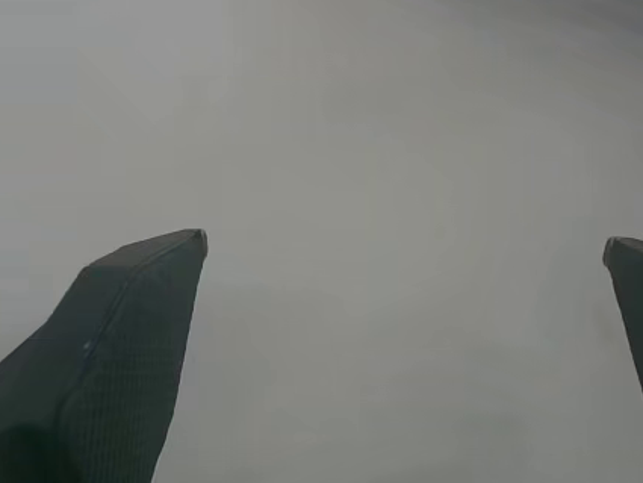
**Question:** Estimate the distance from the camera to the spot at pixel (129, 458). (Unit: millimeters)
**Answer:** It's roughly 72 mm from the lens.

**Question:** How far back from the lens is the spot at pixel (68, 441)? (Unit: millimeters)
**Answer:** Roughly 61 mm from the viewpoint.

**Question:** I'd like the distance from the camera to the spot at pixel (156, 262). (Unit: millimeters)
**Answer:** I'd estimate 81 mm.

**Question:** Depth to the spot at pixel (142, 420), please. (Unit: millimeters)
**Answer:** It's 75 mm away.

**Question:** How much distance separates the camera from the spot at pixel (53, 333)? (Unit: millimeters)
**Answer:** 67 mm or so.

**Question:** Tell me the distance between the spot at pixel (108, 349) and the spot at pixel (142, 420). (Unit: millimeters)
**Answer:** About 13 mm, straight-line.

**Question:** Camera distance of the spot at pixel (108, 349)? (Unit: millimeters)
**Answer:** It's about 68 mm away.

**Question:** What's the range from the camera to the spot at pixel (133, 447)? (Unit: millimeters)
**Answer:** The camera is 73 mm from the spot at pixel (133, 447).

